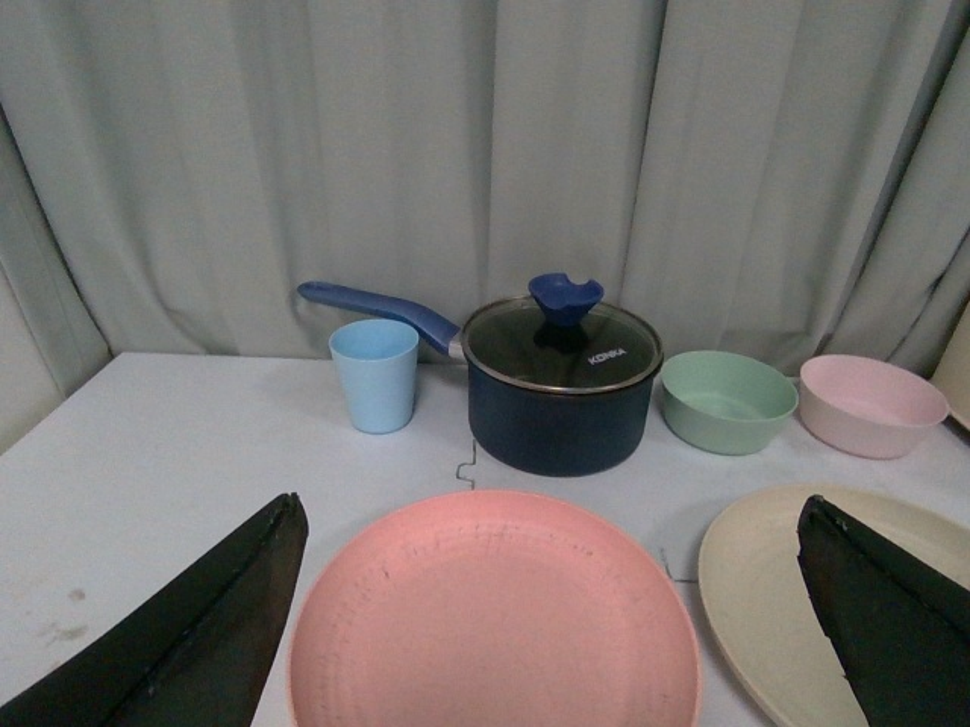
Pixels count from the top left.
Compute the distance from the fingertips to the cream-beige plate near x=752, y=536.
Approx. 0.392 m.
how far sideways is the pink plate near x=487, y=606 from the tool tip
Left: 0.007 m.
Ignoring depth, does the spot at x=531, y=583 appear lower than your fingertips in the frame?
Yes.
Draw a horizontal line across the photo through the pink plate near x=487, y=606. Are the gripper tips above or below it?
Above.
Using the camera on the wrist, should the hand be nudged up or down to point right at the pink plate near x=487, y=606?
Down.
